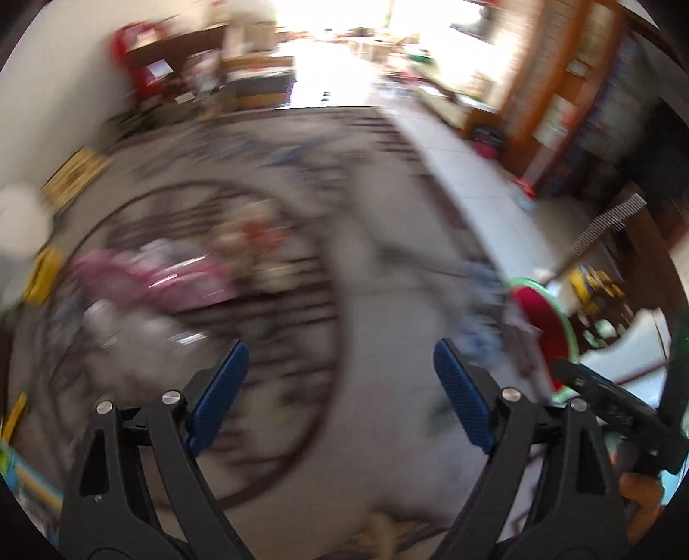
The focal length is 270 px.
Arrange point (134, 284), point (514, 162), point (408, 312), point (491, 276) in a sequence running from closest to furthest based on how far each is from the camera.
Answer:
point (134, 284)
point (408, 312)
point (491, 276)
point (514, 162)

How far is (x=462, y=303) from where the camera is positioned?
29.6cm

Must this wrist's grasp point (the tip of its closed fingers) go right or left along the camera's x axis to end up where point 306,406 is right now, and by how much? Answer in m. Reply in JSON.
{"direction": "left", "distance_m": 0.032}

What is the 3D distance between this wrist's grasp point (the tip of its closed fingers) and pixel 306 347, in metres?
0.127

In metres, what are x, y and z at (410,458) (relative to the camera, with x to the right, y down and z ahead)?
(0.064, 0.176, 0.198)

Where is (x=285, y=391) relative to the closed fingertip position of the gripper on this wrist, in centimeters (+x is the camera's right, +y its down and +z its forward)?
(-5.2, 7.6, 9.0)

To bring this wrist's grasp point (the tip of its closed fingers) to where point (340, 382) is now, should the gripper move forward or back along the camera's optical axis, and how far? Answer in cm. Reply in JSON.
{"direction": "forward", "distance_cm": 10.2}

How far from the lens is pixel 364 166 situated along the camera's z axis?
41.0 centimetres

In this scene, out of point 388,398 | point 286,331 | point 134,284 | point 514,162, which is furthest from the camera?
point 514,162

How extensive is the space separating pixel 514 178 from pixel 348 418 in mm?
2575

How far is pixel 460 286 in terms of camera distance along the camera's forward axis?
309 millimetres

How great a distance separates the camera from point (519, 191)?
67.31 inches

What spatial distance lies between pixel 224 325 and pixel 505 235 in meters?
1.777

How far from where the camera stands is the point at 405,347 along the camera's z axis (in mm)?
259

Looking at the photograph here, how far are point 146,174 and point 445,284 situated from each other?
1.667 ft

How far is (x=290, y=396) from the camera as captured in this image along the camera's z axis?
8.60 inches

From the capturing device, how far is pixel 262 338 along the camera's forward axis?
24.4cm

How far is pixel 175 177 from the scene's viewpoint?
349 mm

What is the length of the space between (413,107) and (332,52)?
2.431m

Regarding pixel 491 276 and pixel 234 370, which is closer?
pixel 234 370

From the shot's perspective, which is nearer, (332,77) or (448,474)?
(448,474)

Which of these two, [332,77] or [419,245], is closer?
[419,245]

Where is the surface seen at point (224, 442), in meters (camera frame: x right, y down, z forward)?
(-0.107, 0.155, 0.184)

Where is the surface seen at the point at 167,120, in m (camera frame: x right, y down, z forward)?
(-0.473, -0.406, 0.513)

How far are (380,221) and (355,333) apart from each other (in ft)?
0.521

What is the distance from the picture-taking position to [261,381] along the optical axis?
222 mm

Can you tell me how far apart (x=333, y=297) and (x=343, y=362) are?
0.070 metres
